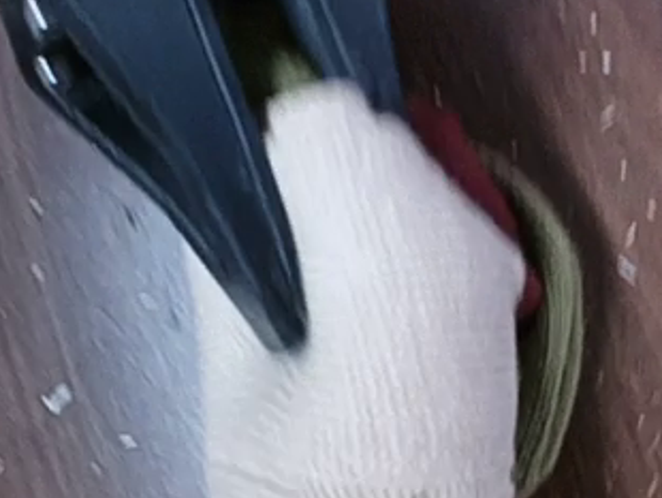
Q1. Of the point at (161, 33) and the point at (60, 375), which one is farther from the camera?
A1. The point at (60, 375).

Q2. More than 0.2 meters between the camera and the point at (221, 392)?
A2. No.

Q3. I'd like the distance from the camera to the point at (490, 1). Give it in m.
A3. Approx. 0.147 meters.

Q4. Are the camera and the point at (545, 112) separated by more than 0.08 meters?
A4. Yes.

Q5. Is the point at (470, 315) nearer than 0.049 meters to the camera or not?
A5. No.

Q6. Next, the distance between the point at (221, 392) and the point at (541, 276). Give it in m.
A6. Approx. 0.060 meters.

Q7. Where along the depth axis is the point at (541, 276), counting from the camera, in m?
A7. Approx. 0.126 meters.

